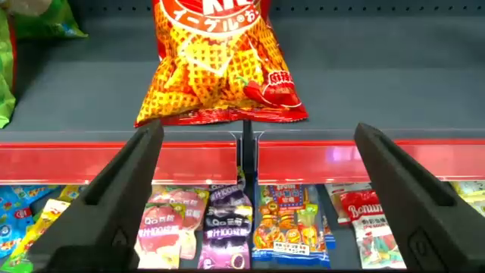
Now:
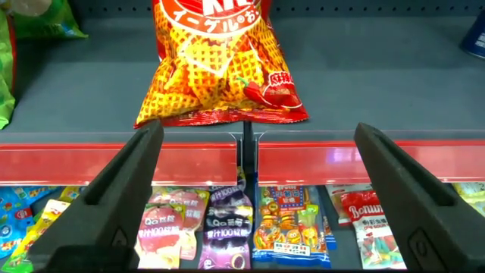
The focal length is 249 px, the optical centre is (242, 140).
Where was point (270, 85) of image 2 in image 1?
[269, 84]
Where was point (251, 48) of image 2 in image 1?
[250, 48]
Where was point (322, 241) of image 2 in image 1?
[321, 240]
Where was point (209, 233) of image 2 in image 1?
[209, 232]
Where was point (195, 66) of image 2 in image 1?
[195, 65]
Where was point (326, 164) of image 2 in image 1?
[325, 163]
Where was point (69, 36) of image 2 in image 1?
[69, 36]
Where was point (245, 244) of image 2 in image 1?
[245, 244]
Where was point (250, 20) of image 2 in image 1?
[250, 20]
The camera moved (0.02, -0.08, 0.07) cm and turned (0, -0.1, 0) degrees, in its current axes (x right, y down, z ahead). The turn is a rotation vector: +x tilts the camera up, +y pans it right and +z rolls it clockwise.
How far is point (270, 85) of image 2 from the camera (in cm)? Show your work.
In image 1: (269, 84)
Lens distortion: small
With the camera's turn undone = (269, 84) rotated by (0, 0.1, 0) degrees = (269, 84)
Shift in x = 269 − 270 = -1 px, too small to triangulate
Estimated depth ≈ 20.8 cm
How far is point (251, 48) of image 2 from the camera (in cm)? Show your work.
In image 1: (250, 48)
Lens distortion: small
With the camera's turn undone = (250, 48) rotated by (0, 0.1, 0) degrees = (250, 48)
Shift in x = 250 − 251 = -1 px, too small to triangulate
Estimated depth ≈ 19.8 cm
